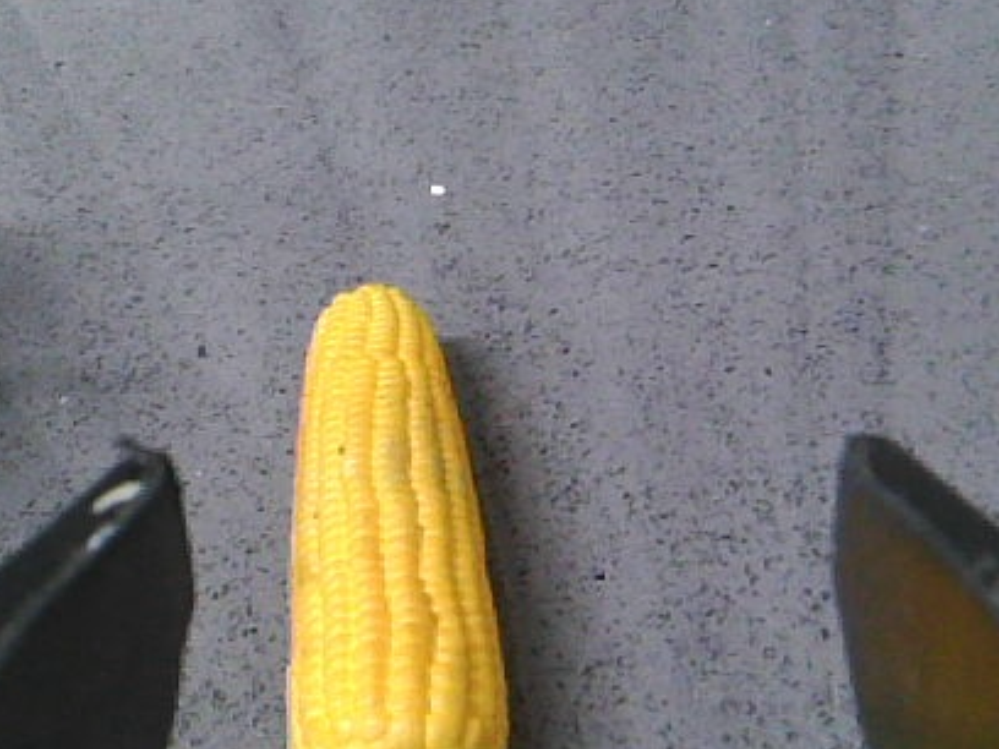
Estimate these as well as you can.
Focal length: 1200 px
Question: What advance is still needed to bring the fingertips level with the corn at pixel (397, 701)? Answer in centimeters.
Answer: 10.2

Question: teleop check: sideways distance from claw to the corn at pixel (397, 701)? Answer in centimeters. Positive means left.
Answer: 2.1

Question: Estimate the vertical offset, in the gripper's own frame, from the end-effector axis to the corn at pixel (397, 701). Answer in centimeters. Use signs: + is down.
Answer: 11.7

